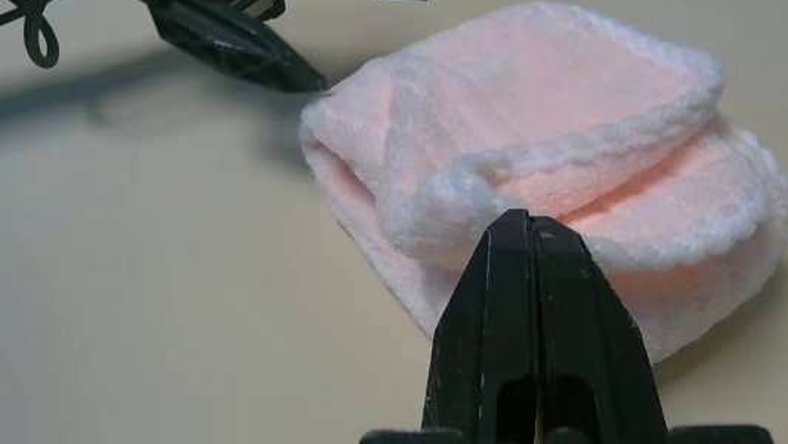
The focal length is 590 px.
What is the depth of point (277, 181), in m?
0.277
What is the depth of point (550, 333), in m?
0.087
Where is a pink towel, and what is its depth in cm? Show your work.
Pixel: (553, 110)
Edge pixels: (389, 287), (722, 86)
Span in the image = √((722 - 389)² + (287 - 86)²) = 389 px
Physical span ≈ 13.5 cm
Distance from the camera = focal length · physical span / span in the image = 590 · 13.5 / 389 = 20.5 cm
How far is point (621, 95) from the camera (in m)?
0.198
